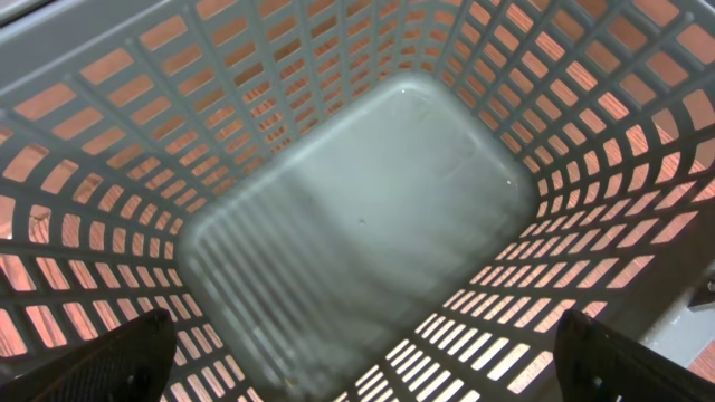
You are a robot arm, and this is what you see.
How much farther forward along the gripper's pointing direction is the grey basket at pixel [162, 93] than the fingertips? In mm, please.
176 millimetres
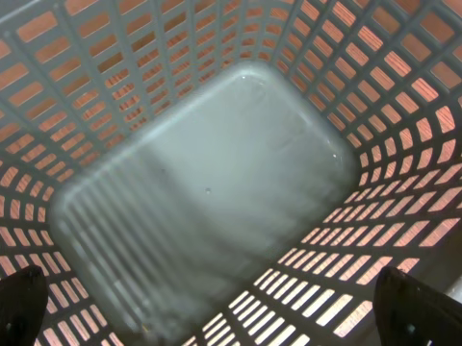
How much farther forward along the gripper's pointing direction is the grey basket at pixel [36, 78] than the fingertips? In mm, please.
176 millimetres
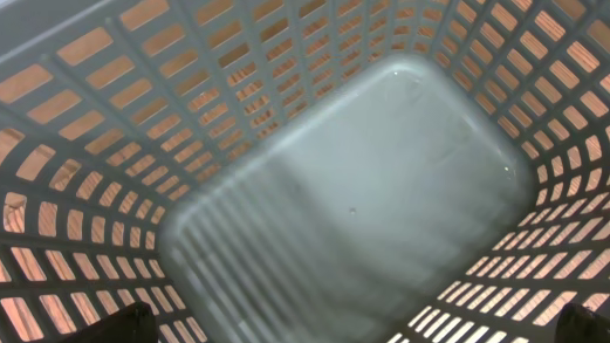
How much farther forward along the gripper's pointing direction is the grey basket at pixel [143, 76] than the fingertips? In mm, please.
177 millimetres
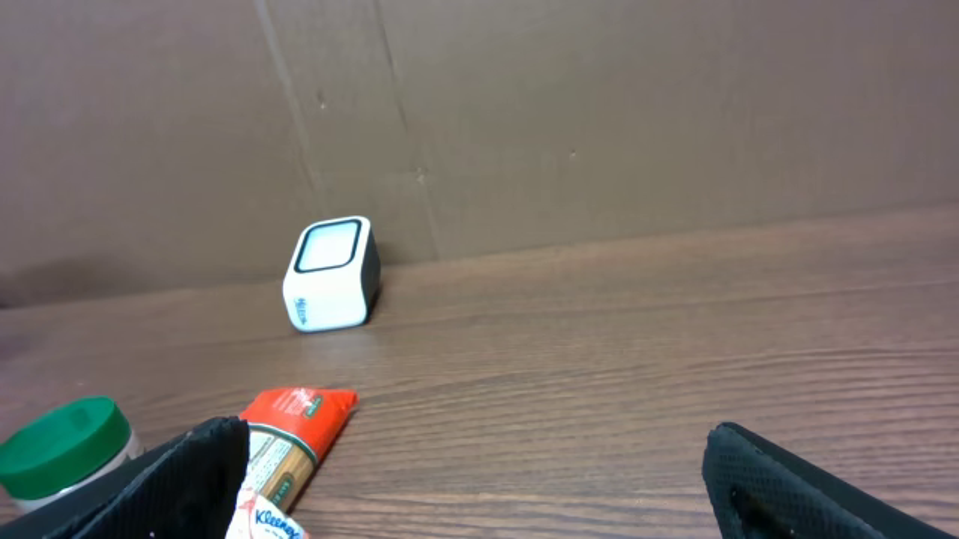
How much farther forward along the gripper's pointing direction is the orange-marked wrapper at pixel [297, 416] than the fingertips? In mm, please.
207 millimetres
